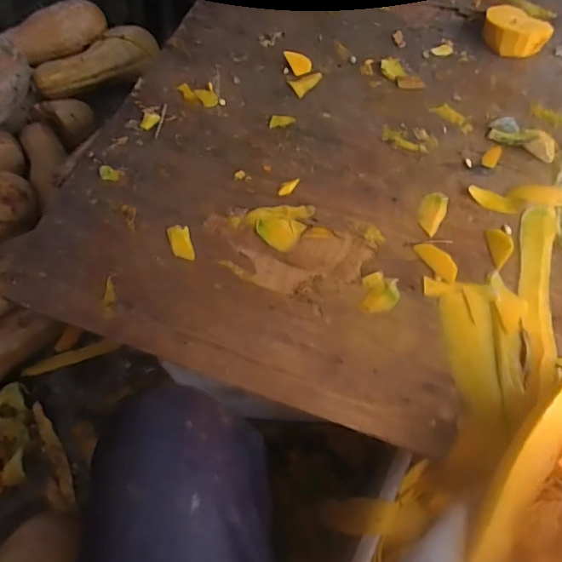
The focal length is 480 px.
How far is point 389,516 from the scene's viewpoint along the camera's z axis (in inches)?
18.26

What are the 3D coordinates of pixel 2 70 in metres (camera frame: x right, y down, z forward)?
(-0.533, -0.402, 0.911)

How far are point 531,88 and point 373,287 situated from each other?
1.173 ft

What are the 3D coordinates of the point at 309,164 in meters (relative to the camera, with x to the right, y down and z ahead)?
(0.034, -0.137, 0.561)

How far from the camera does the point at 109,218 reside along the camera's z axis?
1.771 feet

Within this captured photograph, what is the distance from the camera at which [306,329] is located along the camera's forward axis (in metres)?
0.47

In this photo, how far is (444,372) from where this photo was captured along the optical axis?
44.4 cm

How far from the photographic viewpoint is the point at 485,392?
43.4 centimetres

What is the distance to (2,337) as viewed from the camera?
0.78m

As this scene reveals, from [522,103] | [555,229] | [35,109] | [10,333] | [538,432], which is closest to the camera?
[538,432]

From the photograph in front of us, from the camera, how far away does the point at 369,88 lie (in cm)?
61.6

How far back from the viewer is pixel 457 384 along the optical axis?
1.440 feet

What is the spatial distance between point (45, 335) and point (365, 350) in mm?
623

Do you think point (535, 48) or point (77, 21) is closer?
point (535, 48)

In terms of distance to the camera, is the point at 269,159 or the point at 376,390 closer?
the point at 376,390

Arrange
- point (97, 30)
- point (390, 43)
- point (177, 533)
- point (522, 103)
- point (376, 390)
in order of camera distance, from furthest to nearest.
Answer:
point (97, 30)
point (390, 43)
point (522, 103)
point (376, 390)
point (177, 533)

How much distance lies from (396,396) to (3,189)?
2.732ft

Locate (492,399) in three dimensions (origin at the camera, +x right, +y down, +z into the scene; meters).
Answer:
(0.191, 0.107, 0.431)

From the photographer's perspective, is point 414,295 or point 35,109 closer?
point 414,295

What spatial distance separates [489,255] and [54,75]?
0.93 meters

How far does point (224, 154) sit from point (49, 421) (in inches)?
22.12

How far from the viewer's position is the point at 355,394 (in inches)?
17.35

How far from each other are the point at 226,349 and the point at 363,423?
14.5 centimetres
